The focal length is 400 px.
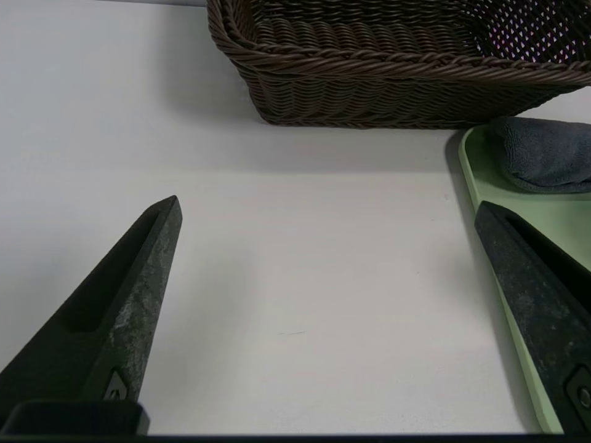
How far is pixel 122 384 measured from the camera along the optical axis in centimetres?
8.0

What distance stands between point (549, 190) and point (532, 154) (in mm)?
47

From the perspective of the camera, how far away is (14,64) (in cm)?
35.0

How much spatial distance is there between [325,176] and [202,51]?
0.182 metres

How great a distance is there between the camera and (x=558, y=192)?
0.335 meters

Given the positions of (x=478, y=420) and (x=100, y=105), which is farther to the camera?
(x=100, y=105)

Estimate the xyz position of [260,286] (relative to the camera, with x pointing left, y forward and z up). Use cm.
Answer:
(2.4, 27.3, -4.5)

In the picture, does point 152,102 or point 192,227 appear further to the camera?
point 152,102

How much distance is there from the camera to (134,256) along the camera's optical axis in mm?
94

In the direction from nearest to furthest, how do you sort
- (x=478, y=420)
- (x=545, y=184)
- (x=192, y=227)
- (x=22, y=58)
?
1. (x=478, y=420)
2. (x=192, y=227)
3. (x=545, y=184)
4. (x=22, y=58)

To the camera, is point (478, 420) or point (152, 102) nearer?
point (478, 420)

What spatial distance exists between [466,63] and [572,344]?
0.753 ft

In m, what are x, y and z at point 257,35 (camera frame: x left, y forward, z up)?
(0.037, 0.383, 0.179)

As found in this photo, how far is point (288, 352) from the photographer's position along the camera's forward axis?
253 millimetres

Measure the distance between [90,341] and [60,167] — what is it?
278mm

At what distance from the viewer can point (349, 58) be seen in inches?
9.84

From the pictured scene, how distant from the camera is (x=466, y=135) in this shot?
1.130 ft

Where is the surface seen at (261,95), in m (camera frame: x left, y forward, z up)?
(0.026, 0.311, 0.098)

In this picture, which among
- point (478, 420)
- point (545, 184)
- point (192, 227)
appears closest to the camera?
point (478, 420)

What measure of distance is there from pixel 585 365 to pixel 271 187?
255 millimetres

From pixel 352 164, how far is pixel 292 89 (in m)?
0.083

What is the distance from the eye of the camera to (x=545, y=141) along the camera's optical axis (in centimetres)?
30.1

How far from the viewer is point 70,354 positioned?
0.070 metres
